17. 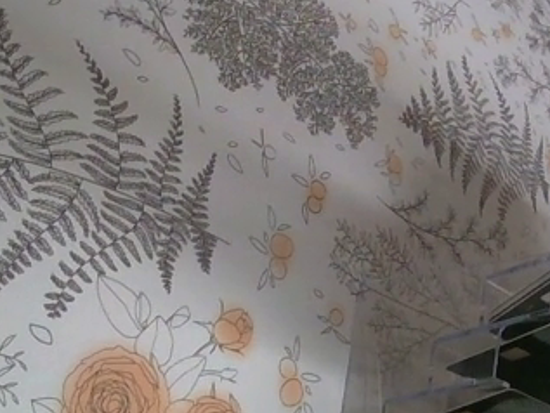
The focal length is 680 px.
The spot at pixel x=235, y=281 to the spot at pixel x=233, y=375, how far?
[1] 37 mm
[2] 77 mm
1
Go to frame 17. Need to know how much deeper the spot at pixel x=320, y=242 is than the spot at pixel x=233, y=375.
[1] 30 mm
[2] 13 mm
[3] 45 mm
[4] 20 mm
3
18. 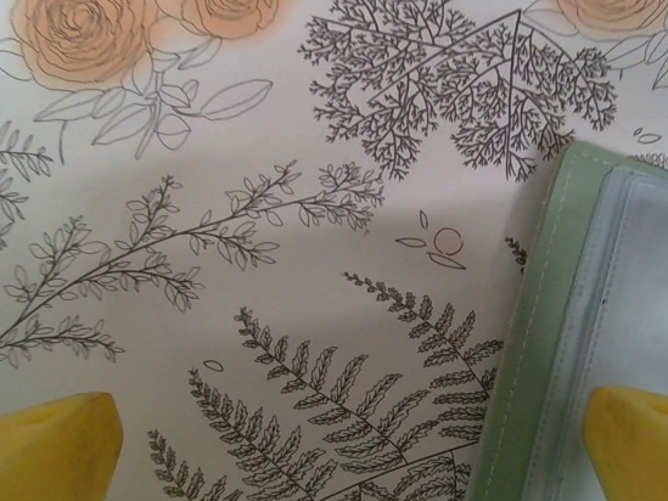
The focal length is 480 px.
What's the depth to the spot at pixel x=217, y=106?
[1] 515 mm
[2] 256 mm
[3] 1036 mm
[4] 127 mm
4
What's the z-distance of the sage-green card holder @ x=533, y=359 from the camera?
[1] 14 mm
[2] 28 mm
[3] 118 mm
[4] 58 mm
3
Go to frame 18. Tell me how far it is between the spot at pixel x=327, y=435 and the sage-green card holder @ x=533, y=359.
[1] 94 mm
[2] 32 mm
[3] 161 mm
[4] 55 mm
4
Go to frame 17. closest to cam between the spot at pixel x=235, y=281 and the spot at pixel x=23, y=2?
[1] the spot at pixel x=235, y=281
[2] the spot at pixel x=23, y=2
2
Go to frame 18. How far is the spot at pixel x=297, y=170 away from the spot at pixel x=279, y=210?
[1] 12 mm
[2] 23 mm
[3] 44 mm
1
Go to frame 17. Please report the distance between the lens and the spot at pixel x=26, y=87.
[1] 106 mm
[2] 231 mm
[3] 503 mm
2
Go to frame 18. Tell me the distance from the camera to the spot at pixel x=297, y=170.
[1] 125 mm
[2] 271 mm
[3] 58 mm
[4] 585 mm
1
